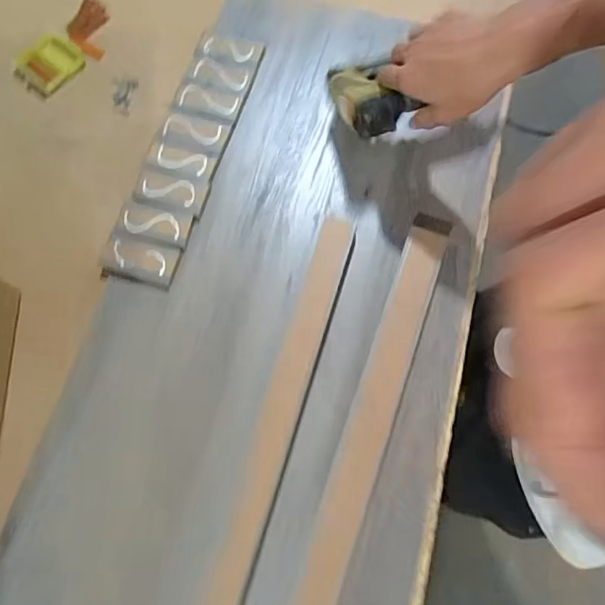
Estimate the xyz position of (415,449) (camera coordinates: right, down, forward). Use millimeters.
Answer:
(107, 140, 459)

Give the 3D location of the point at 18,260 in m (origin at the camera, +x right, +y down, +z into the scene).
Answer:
(-0.330, -0.050, 0.559)

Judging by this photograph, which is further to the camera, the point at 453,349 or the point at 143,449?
the point at 143,449

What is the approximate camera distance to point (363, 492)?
443 millimetres

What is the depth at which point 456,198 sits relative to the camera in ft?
1.792

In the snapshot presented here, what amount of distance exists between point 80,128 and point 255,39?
0.242 meters

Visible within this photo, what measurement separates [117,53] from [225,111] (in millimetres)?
182

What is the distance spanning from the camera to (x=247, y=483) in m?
0.547

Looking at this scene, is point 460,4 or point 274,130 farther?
point 460,4

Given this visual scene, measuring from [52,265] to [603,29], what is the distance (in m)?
0.580

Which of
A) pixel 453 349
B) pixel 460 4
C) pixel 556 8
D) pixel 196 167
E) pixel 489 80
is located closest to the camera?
pixel 556 8

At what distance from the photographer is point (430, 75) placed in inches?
16.35

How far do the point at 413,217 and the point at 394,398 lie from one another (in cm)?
20.0

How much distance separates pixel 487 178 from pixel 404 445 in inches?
12.17

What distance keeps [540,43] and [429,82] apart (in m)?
0.087

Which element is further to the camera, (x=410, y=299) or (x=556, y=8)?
(x=410, y=299)

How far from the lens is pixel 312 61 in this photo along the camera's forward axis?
0.604 meters

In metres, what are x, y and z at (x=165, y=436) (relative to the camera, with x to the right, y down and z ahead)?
(-0.162, 0.158, 0.569)

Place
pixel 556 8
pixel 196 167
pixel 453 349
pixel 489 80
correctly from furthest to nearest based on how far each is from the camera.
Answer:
pixel 196 167, pixel 453 349, pixel 489 80, pixel 556 8

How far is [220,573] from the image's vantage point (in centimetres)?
49.4

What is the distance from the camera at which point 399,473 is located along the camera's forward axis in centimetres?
45.1

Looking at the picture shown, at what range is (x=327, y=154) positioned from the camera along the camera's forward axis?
1.852ft

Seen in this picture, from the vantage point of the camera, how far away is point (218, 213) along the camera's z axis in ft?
1.775
